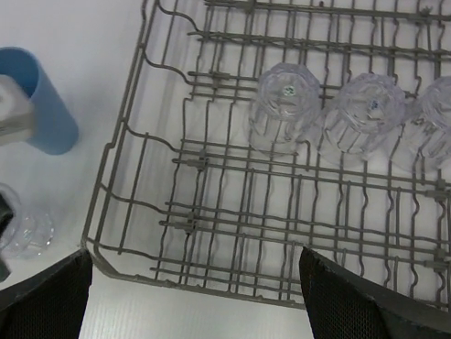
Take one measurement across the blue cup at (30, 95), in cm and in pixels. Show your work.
True span: about 13.8 cm
Endpoints: (5, 48), (63, 153)
Apparent span = sqrt((63 - 5)^2 + (153 - 48)^2) = 120 px
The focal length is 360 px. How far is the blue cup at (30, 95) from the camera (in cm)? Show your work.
Depth = focal length * true span / apparent span = 360 * 13.8 / 120 = 41.4 cm
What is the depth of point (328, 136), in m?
0.410
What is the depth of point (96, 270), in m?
0.438
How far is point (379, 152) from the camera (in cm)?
44.3
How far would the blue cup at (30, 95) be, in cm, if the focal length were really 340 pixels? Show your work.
Depth = focal length * true span / apparent span = 340 * 13.8 / 120 = 39.1 cm
